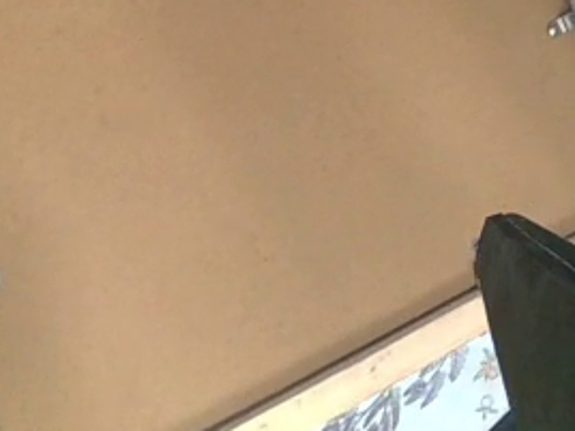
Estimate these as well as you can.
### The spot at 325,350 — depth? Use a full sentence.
From where the picture was taken, the spot at 325,350 is about 0.388 m away.

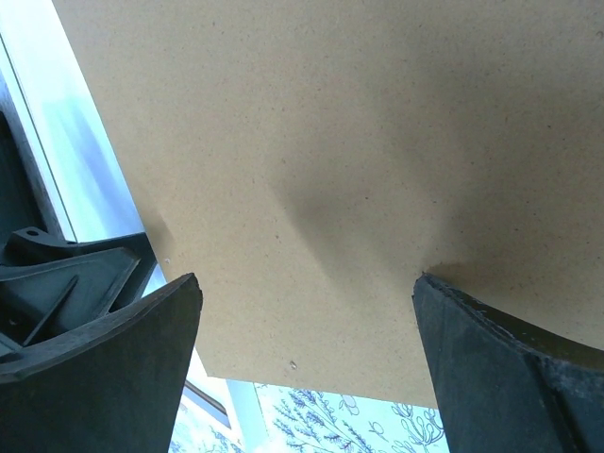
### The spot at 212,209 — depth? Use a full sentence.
From where the picture was taken, the spot at 212,209 is about 0.227 m away.

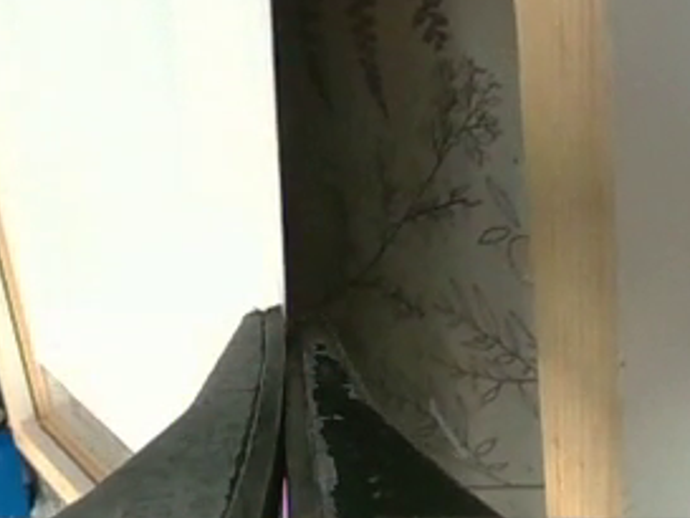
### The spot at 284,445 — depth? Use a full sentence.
From where the picture was taken, the spot at 284,445 is about 0.099 m away.

